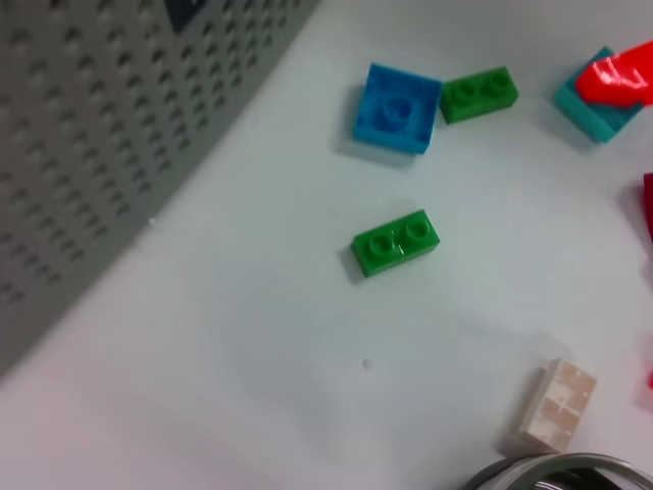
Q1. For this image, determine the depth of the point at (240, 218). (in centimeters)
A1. 24.8 centimeters

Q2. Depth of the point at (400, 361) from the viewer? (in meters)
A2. 0.237 meters

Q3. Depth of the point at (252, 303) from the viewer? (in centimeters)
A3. 23.8 centimeters

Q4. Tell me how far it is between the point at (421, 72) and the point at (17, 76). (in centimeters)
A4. 19.1 centimeters

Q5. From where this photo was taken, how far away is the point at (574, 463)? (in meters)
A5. 0.210 meters

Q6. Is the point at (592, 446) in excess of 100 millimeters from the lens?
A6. yes

